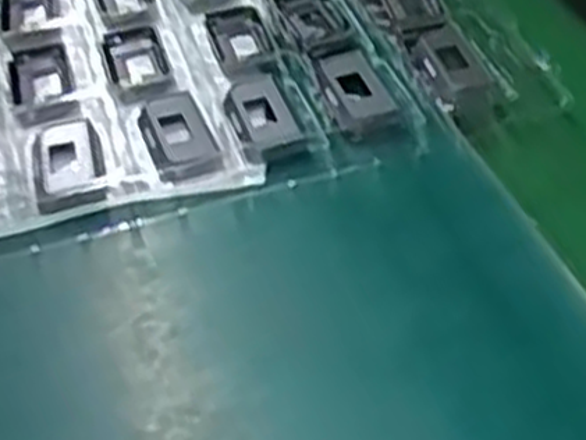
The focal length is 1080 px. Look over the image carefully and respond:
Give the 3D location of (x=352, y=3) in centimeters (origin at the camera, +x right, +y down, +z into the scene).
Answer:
(3.9, -14.0, 70.0)

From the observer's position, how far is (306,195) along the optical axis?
583 millimetres

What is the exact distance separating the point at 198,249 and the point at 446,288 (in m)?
0.13

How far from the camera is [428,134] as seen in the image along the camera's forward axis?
607 millimetres

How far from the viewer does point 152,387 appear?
48.7 centimetres

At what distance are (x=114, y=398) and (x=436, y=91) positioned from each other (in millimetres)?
261

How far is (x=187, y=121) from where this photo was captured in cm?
62.1

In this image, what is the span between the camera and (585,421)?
44.6cm

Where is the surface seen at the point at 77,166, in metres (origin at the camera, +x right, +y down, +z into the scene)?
(-0.116, -0.029, 0.600)

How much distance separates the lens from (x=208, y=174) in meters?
0.59

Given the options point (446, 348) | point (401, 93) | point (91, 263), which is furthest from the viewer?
point (401, 93)

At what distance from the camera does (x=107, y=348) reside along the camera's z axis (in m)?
0.51

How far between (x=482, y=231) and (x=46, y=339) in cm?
21.6

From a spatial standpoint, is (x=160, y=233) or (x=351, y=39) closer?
(x=160, y=233)

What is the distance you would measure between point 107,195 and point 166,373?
0.13m

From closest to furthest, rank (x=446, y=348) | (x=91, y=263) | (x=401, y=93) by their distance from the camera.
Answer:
(x=446, y=348)
(x=91, y=263)
(x=401, y=93)

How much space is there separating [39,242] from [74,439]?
13.1cm

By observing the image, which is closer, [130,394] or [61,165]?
[130,394]

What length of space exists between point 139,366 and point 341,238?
0.12 metres

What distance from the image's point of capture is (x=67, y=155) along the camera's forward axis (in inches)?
24.16

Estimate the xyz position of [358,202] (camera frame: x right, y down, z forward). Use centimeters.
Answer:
(3.5, -0.9, 56.9)

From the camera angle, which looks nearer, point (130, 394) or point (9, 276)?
point (130, 394)

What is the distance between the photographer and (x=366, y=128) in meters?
0.61
